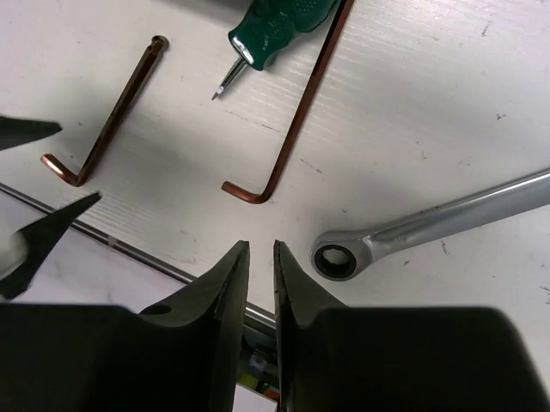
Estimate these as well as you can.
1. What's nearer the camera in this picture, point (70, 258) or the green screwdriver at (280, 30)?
green screwdriver at (280, 30)
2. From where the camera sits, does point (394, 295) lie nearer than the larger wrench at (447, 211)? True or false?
false
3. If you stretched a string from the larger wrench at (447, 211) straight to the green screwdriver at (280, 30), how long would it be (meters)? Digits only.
0.135
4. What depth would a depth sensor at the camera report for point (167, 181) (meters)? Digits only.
0.255
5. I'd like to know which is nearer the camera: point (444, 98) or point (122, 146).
point (444, 98)
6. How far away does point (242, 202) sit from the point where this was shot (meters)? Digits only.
0.243
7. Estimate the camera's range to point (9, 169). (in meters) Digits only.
0.305
